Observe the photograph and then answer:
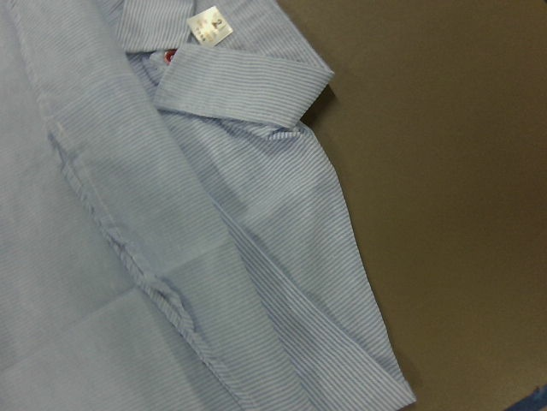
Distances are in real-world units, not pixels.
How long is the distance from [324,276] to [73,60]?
0.228 metres

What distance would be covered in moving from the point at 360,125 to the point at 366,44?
0.188 feet

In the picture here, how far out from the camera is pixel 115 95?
267mm

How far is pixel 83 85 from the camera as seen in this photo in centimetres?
27.2

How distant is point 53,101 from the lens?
0.899 ft

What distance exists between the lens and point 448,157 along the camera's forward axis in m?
0.257

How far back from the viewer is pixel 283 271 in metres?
0.252

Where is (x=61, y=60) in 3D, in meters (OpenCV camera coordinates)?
(-0.150, -0.101, 0.277)

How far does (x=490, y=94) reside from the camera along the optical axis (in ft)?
0.853

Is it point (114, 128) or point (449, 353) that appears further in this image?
point (114, 128)

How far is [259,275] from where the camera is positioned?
0.821 feet

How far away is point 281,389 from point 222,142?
158mm

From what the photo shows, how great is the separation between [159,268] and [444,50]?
23.7 cm

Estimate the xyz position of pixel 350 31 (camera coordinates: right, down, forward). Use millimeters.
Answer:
(53, -120, 274)

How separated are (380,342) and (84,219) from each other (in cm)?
20.9

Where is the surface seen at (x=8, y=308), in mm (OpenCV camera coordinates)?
(-180, 70, 265)

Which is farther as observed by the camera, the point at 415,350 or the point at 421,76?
the point at 421,76

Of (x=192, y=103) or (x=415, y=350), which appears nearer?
(x=415, y=350)

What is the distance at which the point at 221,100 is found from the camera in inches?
10.49

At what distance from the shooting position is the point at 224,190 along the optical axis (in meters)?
0.264

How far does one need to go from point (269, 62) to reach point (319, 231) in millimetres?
118
